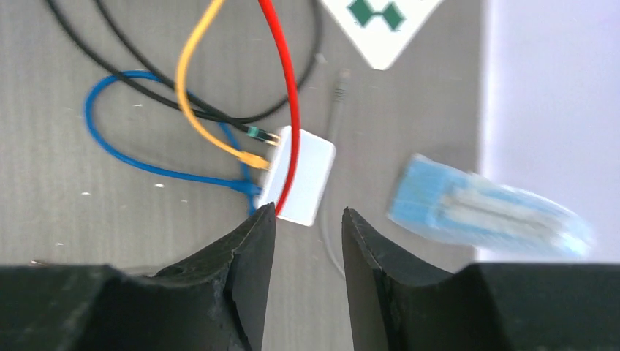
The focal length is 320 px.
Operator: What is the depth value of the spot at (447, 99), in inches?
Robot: 19.9 inches
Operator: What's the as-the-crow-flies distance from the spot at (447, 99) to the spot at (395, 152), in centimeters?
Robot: 13.8 centimeters
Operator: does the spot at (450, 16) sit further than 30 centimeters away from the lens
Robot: Yes
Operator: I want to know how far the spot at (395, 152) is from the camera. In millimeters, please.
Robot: 460 millimeters
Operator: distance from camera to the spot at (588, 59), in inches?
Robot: 16.9 inches
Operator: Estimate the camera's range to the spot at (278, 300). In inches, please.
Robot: 15.3 inches
